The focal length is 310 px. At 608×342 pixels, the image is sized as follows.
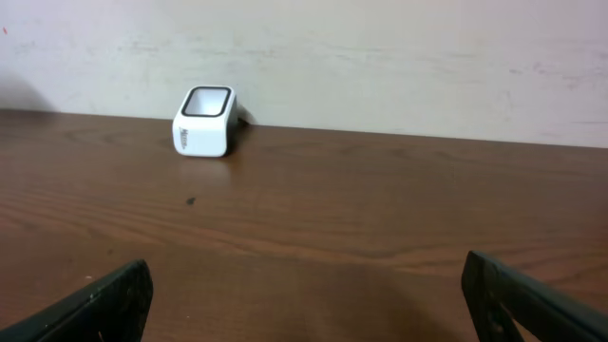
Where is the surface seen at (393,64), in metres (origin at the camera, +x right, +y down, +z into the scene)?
(0.157, -0.179, 0.522)

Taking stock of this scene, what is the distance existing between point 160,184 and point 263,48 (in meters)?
0.292

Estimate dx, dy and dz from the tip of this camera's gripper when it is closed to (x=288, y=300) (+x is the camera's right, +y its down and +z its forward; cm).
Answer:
(-1.1, 8.4, 18.5)

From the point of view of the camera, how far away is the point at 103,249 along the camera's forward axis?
329 millimetres

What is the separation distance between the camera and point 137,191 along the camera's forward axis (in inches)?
16.63

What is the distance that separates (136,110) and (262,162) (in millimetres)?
347

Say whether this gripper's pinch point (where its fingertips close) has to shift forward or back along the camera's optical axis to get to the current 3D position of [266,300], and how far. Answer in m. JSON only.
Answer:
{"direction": "forward", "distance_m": 0.184}

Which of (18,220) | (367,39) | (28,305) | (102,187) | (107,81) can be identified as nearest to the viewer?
(28,305)

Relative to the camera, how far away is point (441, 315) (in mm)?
267

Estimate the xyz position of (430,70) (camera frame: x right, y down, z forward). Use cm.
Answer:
(21.9, -16.7, 51.8)

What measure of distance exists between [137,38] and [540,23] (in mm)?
676

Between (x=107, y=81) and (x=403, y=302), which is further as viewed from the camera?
(x=107, y=81)

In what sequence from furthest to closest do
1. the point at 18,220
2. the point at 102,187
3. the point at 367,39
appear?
the point at 367,39 → the point at 102,187 → the point at 18,220

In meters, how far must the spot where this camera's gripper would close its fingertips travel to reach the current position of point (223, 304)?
0.211

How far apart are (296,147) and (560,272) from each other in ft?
1.246

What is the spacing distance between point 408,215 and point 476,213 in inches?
3.46

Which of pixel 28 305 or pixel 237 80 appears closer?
pixel 28 305

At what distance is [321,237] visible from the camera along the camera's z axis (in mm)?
351

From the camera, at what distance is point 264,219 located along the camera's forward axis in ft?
1.228

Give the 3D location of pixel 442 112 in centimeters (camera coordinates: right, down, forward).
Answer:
(25.3, -10.2, 55.0)

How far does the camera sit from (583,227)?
366 millimetres

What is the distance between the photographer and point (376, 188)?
0.432 meters

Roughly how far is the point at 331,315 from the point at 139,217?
0.258m

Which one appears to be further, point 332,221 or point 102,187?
point 102,187

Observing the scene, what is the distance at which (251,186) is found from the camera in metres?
0.434

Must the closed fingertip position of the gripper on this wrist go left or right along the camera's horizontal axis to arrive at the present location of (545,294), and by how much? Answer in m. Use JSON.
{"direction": "right", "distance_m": 0.053}

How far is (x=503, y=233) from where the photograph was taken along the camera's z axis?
356 millimetres
